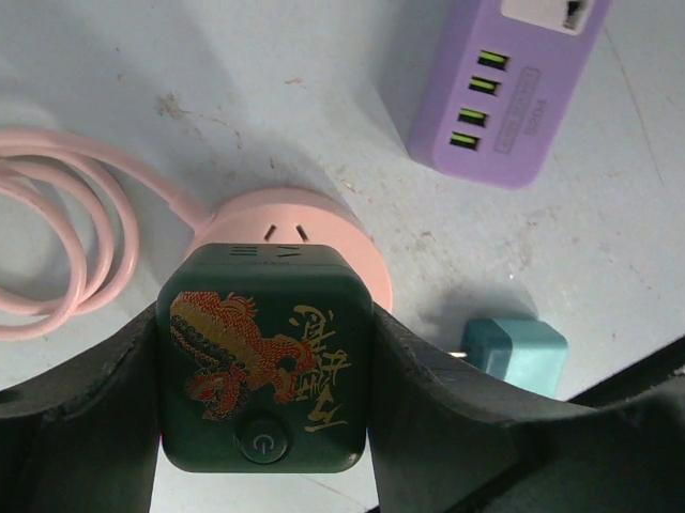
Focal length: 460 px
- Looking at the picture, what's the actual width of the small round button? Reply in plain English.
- The small round button is approximately 0.5 inches in width.
